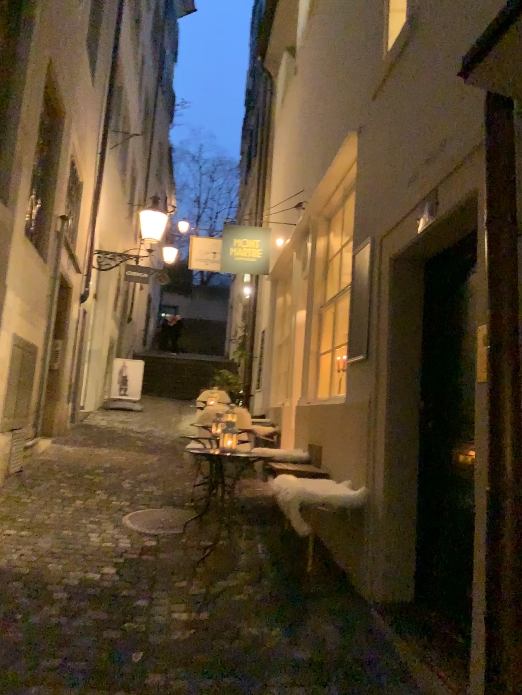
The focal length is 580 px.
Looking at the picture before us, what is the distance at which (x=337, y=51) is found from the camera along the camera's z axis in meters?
4.62

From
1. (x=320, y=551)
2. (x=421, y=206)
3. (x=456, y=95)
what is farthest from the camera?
(x=320, y=551)

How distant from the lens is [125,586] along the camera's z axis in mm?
3295

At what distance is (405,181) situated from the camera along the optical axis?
3.04m

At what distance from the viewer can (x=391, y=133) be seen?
10.9 ft

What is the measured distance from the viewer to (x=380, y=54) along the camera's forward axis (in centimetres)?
362

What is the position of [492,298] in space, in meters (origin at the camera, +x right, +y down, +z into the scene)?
(0.76, -0.14, 1.90)

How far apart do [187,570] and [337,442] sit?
1256 millimetres

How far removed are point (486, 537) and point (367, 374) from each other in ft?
5.35

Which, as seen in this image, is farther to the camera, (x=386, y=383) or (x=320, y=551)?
(x=320, y=551)

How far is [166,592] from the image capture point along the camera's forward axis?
3.28 m

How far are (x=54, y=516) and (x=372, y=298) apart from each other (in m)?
2.89

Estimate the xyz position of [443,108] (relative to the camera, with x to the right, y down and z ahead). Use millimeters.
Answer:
(826, -1045, 2602)

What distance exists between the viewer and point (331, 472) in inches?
152

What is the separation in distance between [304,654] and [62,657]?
107 cm

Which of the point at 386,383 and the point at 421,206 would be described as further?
the point at 386,383

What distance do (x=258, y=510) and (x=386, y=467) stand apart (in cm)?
184

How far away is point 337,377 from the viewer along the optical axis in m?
3.99

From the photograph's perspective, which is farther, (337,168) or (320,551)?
(337,168)

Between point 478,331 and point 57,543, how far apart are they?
3106mm

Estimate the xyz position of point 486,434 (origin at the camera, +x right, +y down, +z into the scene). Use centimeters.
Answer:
(77, 32, 196)

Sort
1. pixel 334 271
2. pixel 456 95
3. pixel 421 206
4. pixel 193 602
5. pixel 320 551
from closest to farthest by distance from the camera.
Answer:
pixel 456 95, pixel 421 206, pixel 193 602, pixel 320 551, pixel 334 271

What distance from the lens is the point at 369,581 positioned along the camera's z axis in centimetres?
318
